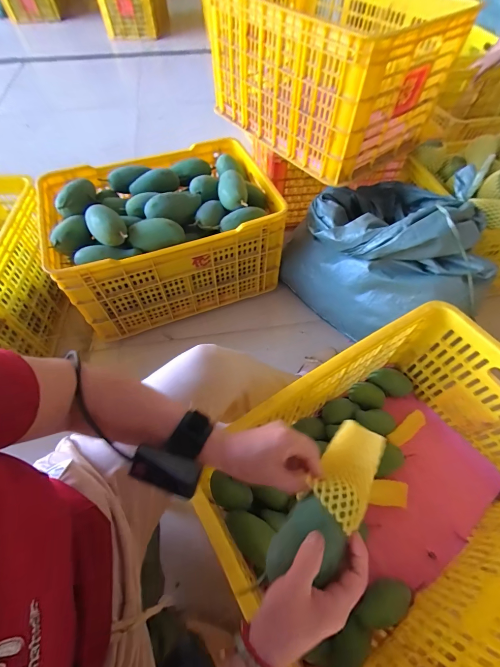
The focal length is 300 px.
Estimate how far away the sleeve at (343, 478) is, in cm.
34.5
